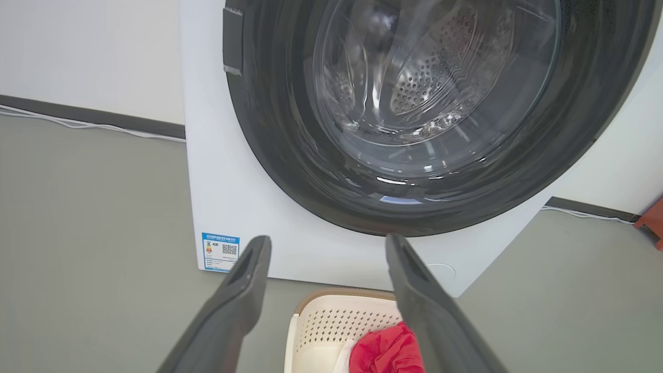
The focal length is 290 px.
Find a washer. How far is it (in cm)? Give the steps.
Position in the image: (395, 115)
Edge pixels: (187, 146), (589, 146)
Span in pixels = 589 − 187 = 402 px
Physical span ≈ 55.6 cm
Depth = focal length × physical span ÷ span in pixels = 290 × 55.6 ÷ 402 = 40.1 cm
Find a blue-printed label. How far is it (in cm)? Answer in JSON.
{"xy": [219, 245], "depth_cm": 54.5}
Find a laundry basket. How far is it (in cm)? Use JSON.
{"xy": [340, 313], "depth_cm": 51.1}
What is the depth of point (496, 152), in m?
0.413
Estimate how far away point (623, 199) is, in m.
1.101
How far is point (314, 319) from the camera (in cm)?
50.5
